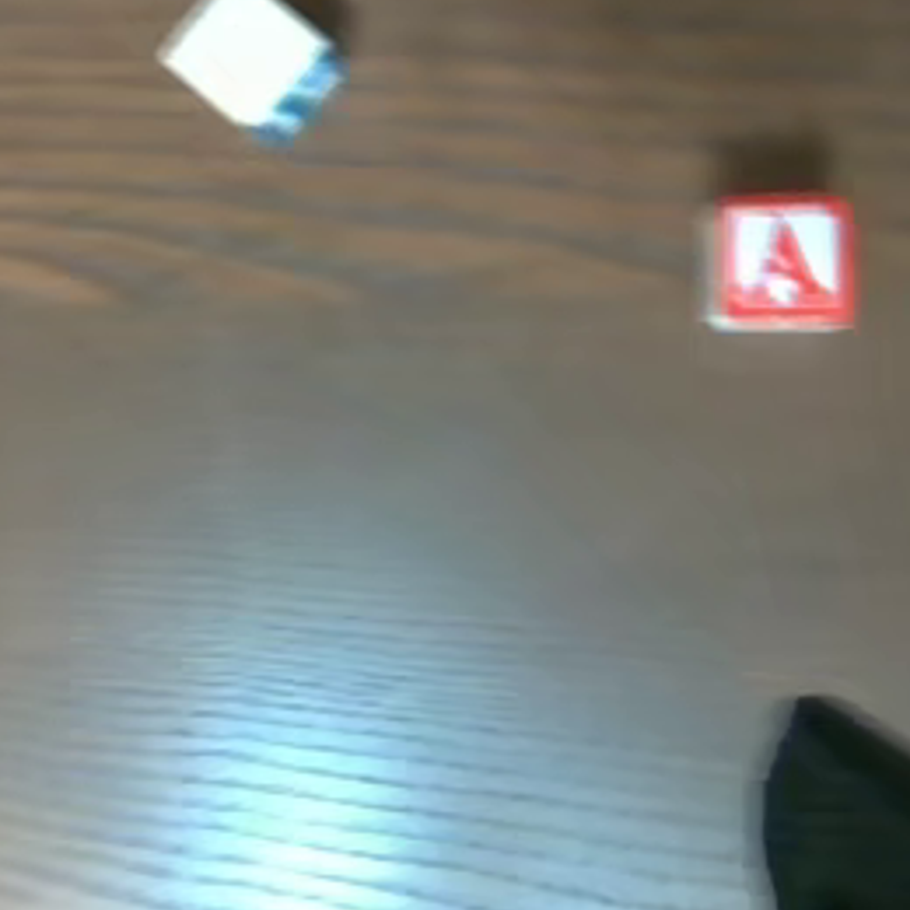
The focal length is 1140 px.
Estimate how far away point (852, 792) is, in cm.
7.9
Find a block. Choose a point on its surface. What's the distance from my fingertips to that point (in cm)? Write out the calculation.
Where the fingertips would meet: at (290, 754), depth ~ 9.5 cm
Block: at (778, 239), depth ~ 27.0 cm
Forward = object depth - fingertip depth = 27.0 - 9.5 = 17.5 cm
Right of the fingertips ~ 11.4 cm
Down from the fingertips ~ -6.0 cm
Total distance = sqrt(forward**2 + right**2 + down**2) = sqrt(17.5**2 + 11.4**2 + (-6.0)**2) = 21.7 cm
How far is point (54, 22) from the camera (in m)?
0.35
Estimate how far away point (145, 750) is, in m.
0.34
